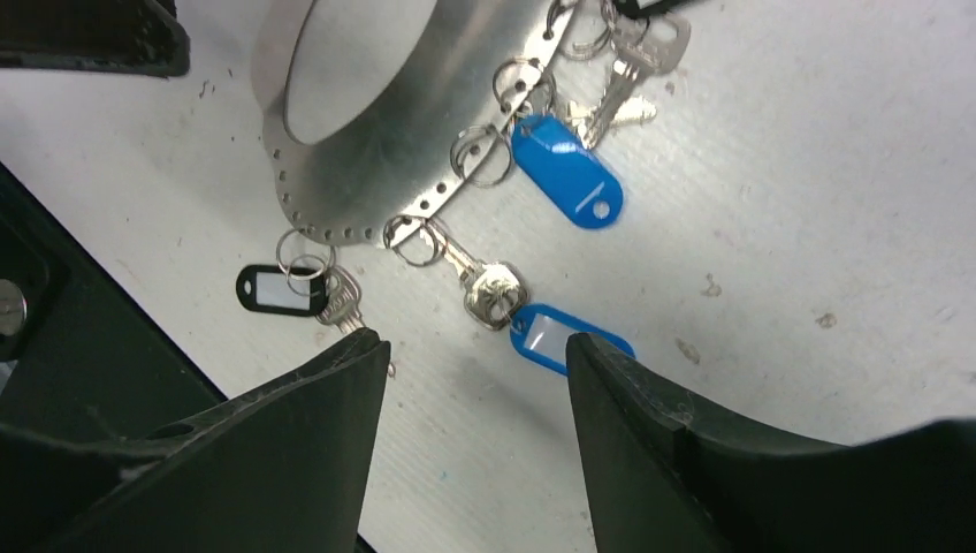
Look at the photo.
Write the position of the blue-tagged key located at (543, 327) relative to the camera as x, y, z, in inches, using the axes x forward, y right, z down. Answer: 7.5, 0.9, 0.8
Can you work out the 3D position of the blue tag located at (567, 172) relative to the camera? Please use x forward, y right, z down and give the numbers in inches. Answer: 7.0, 1.2, -1.4
